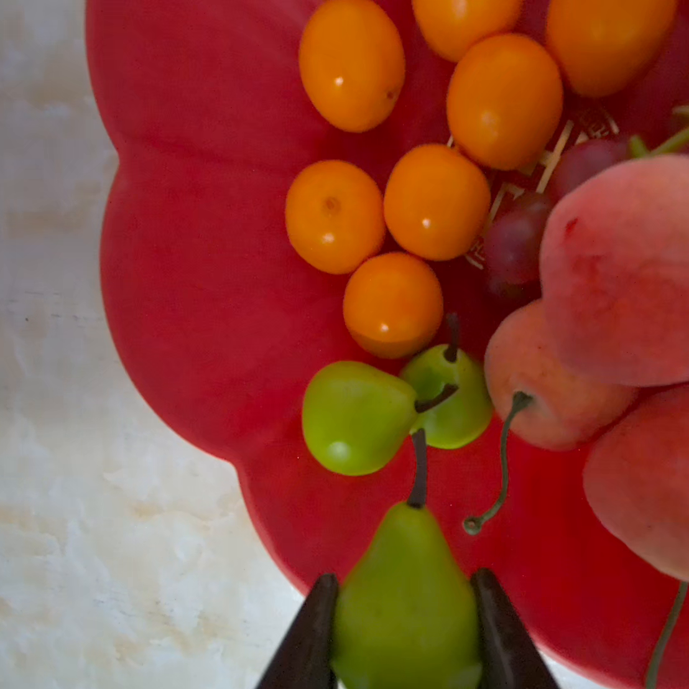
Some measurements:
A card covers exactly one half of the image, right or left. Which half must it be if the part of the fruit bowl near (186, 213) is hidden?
Left
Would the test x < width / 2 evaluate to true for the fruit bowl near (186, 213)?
Yes
